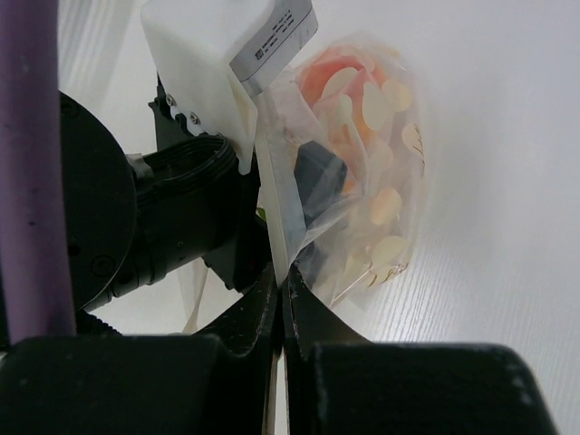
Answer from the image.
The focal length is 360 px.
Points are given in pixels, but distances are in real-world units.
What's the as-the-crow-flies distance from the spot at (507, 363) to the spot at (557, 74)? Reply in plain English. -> Somewhere around 36.4 centimetres.
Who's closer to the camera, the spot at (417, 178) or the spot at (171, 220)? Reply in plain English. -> The spot at (171, 220).
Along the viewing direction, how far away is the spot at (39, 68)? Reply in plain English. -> It's roughly 6.1 centimetres from the lens.
